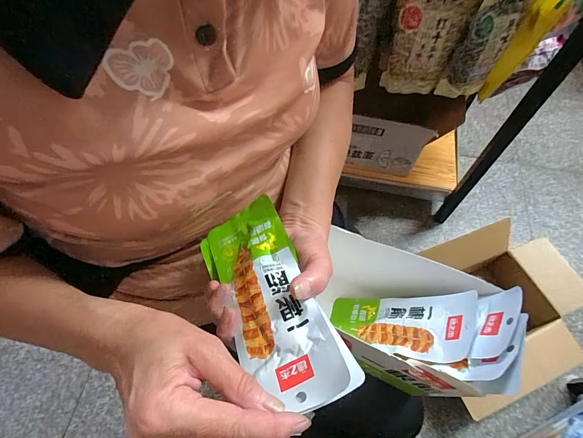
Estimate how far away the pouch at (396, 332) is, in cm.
38.7
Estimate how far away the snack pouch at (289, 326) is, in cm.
26.2
